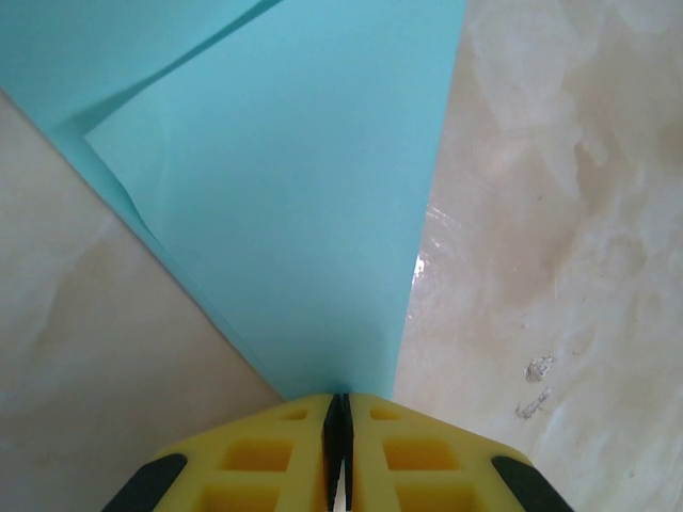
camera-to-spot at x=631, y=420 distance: 13.1 centimetres
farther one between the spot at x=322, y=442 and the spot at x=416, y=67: the spot at x=416, y=67
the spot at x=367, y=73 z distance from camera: 8.8 centimetres
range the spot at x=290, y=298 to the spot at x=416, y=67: 5.7 centimetres
